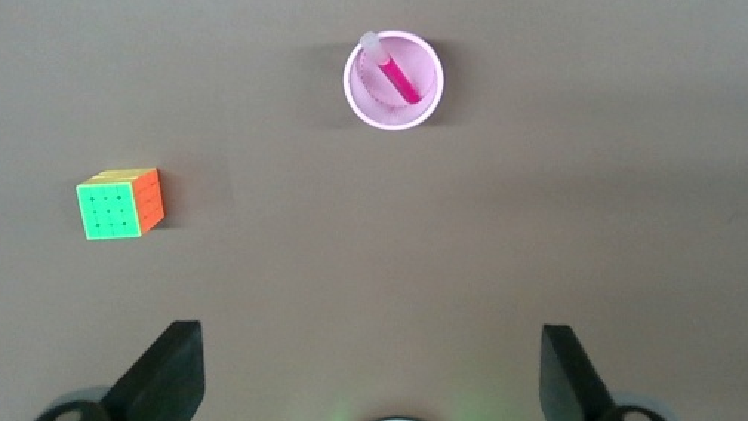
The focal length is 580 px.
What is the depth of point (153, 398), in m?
0.12
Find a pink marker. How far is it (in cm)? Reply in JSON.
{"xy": [369, 40], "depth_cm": 49.9}
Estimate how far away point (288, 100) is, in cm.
62.2
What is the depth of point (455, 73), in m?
0.61
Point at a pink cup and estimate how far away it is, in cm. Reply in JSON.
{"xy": [372, 110], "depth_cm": 56.1}
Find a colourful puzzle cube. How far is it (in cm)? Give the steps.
Pixel: (119, 202)
Edges: (115, 171), (125, 235)
Size in the image = sqrt((125 - 115)^2 + (235 - 171)^2) = 65 px
Real size ≈ 7.1 cm
Distance from the camera = focal length * real size / size in the image = 580 * 7.1 / 65 = 63.4 cm
